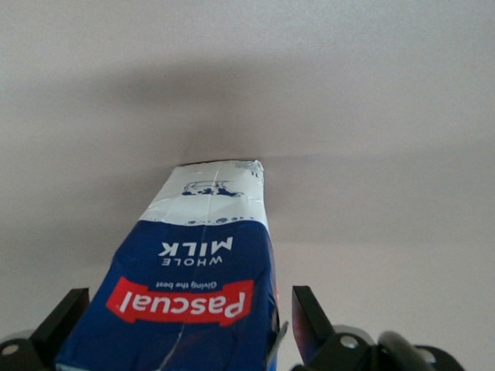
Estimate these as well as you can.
| milk pixel | (194, 256) |
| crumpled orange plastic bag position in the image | No crumpled orange plastic bag visible. |
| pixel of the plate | Plate not visible. |
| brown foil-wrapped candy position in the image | Not in the image. |
